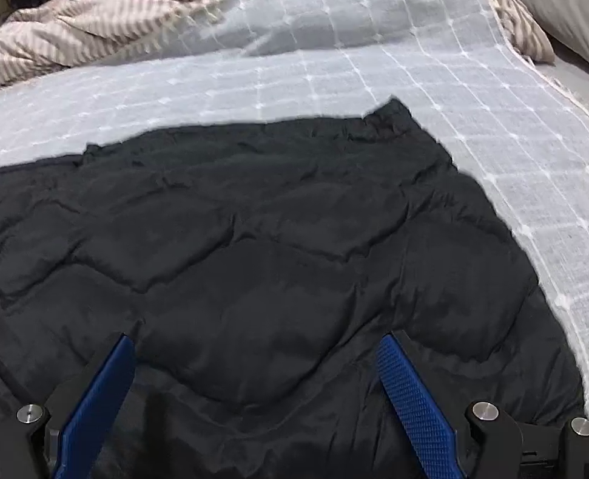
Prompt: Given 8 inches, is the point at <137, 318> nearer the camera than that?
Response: Yes.

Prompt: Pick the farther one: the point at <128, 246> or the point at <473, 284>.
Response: The point at <128, 246>.

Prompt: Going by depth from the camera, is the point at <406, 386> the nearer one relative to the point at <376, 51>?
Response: Yes.

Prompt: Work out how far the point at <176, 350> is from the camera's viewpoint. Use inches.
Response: 5.5 inches.

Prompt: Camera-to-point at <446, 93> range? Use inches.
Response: 17.4 inches.

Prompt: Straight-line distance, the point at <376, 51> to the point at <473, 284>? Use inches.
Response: 20.9 inches.

